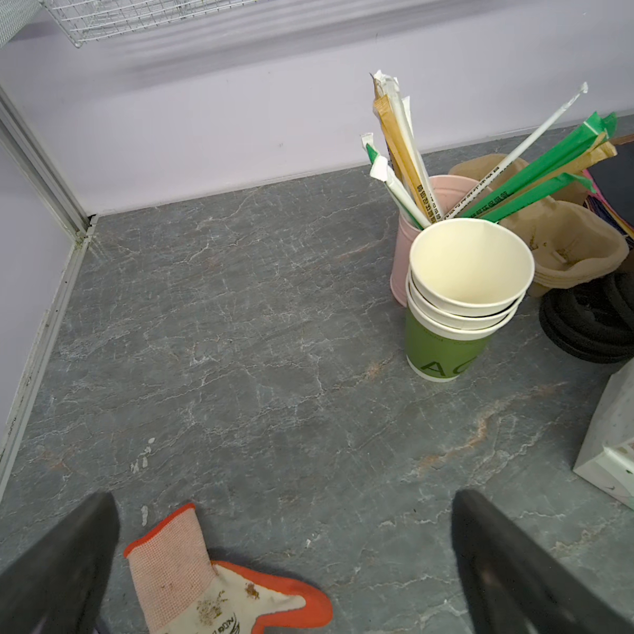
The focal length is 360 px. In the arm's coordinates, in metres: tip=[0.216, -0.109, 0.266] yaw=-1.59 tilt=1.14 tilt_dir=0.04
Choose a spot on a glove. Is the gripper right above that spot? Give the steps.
Glove: pixel (201, 595)
Spot straight below the gripper: (315, 581)
Error right in the picture ≈ -0.092 m
Error up in the picture ≈ -0.009 m
Picture right, in the arm's axes = (cos(yaw), sin(yaw)) = (cos(-1.59), sin(-1.59)) = (-0.019, -1.000)
Picture up, in the arm's axes = (-sin(yaw), cos(yaw)) = (1.000, -0.019)
Move = error right × picture right + error up × picture up = -0.092 × (-0.019, -1.000) + (-0.009) × (1.000, -0.019) = (-0.007, 0.092) m
Target = tip + move = (0.216, -0.109) + (-0.007, 0.092) = (0.209, -0.017) m
Length of the move = √((-0.007)² + 0.092²) = 0.092 m
Lined up (within 0.02 m)? 0.092 ≥ 0.02, so no
